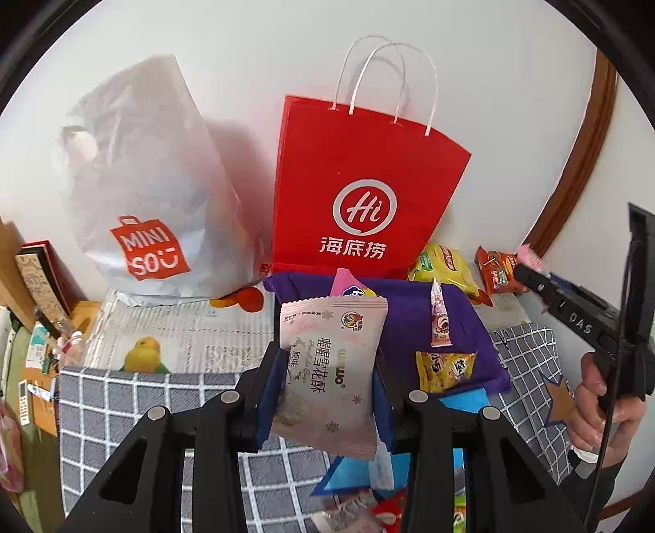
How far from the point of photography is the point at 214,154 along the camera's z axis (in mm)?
242

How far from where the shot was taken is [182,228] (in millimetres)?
234

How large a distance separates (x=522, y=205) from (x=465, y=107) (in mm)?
322

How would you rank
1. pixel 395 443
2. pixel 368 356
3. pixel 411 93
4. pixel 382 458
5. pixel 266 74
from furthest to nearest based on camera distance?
pixel 411 93 → pixel 266 74 → pixel 382 458 → pixel 368 356 → pixel 395 443

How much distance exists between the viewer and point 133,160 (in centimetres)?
15.0

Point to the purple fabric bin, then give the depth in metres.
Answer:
(471, 328), 0.367 metres

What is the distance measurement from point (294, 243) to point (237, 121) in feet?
0.64

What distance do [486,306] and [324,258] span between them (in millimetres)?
377

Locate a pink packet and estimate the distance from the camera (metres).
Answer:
[348, 285], 0.325 metres

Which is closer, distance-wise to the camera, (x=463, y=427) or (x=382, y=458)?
(x=463, y=427)

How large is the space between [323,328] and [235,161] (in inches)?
12.73

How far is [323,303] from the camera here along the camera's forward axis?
0.11m

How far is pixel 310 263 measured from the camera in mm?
365

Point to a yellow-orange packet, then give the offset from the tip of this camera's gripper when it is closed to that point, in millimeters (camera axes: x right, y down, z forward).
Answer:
[446, 369], offset (161, 75, 154)

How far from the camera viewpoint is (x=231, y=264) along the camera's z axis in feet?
1.04

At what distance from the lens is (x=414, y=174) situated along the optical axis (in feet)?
0.89

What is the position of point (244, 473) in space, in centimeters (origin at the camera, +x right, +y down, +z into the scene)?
(-7.9, 19.0, 19.1)

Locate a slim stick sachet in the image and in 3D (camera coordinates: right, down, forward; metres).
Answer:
(440, 320), at (0.185, 0.056, 0.363)

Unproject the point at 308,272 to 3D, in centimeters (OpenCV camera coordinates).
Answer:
(-2.1, -1.8, 37.2)

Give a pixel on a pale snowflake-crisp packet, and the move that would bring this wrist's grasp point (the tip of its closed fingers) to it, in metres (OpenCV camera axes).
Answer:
[332,369], offset (0.004, 0.000, -0.032)

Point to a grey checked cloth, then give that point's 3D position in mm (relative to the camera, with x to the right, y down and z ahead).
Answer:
[123, 410], at (-225, 142, 190)

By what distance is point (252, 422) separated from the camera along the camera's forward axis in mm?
67

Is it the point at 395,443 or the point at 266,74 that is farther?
the point at 266,74
